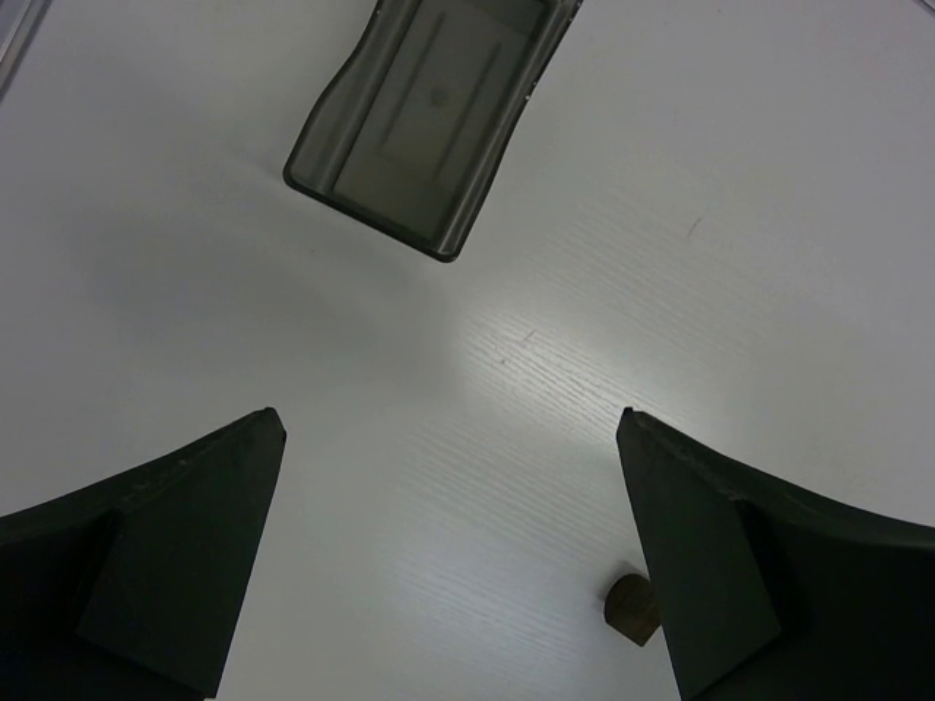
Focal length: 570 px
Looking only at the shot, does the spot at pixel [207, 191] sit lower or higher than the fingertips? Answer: higher
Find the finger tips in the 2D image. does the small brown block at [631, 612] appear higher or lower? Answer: lower
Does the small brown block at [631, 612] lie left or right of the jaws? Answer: right
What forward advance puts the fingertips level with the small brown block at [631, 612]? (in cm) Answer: roughly 1.5 centimetres
